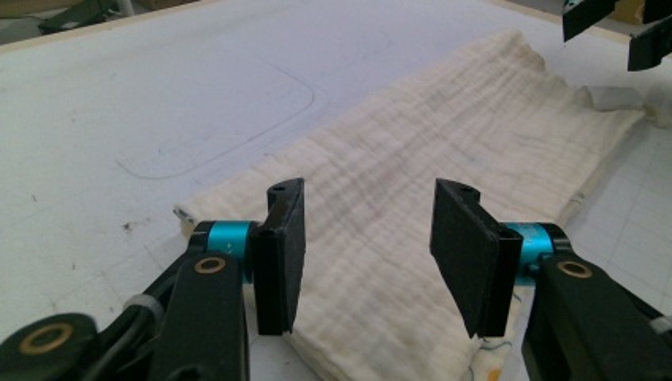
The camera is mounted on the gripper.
- From the camera, how far is the cloth at column 444, row 151?
1: 23cm
2: 14cm
- 1
- What distance separates the spot at pixel column 496, row 251 from the camera?
1: 4cm
2: 7cm
3: 11cm
- 2
- Is the spot at pixel column 298, row 184 farther from the camera than the spot at pixel column 181, row 343, or is it the other way around?
1: the spot at pixel column 298, row 184
2: the spot at pixel column 181, row 343
- 1
- Tell me how far into the scene the spot at pixel column 157, row 308 sits, measured from the camera.
1: 12cm
2: 6cm
- 2
- Tell me how far into the scene the spot at pixel column 278, row 318 sits, measured from the camera.
1: 15cm
2: 4cm
3: 7cm
- 3
- Guess how far the spot at pixel column 536, row 124 is from the lens.
1: 26cm
2: 17cm
3: 40cm
- 1
- Need depth of the spot at pixel column 352, row 221 from the camera.
1: 18cm
2: 12cm
3: 8cm
4: 6cm
- 1
